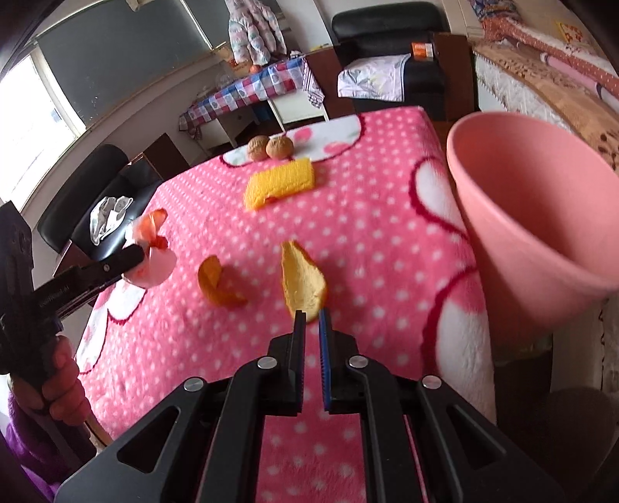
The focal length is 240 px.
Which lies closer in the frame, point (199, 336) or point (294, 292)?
point (294, 292)

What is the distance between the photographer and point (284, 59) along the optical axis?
1242 mm

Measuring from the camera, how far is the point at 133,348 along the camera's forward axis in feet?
0.64

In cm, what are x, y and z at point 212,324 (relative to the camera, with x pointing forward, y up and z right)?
(18.0, -5.8, -8.1)

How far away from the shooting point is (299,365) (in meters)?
0.08

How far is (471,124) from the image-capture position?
17.1 centimetres

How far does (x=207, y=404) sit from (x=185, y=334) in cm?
14.6

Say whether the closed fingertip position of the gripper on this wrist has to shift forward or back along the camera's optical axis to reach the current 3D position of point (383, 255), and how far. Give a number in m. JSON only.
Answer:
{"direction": "forward", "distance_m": 0.032}

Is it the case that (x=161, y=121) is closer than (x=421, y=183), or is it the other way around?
(x=421, y=183)

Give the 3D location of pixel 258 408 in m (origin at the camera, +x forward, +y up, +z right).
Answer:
(0.060, -0.046, -0.016)

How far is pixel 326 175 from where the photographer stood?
24.4 centimetres

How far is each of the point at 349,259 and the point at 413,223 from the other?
55 millimetres

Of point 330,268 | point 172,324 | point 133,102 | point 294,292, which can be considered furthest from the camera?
point 133,102

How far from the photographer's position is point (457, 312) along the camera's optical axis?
4.39 inches

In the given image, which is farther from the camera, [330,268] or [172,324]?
[172,324]

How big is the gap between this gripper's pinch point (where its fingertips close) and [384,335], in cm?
4.3

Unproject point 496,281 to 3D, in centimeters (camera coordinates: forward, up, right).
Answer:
(13.9, -2.0, 14.1)

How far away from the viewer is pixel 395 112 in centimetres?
26.2

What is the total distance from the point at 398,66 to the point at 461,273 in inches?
52.20

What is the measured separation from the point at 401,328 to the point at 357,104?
1408 millimetres

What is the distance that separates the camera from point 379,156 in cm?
23.0

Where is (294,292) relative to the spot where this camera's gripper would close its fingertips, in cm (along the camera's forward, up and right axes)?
(2.4, 1.2, -1.2)

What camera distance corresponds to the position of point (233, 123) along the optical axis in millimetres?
1773

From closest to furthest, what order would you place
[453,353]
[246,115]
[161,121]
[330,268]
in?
1. [453,353]
2. [330,268]
3. [161,121]
4. [246,115]

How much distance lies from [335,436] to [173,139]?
87.91 inches

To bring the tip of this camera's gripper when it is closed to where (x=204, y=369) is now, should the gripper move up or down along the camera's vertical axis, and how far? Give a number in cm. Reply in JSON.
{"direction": "down", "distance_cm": 5.1}

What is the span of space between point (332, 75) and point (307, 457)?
1.50 meters
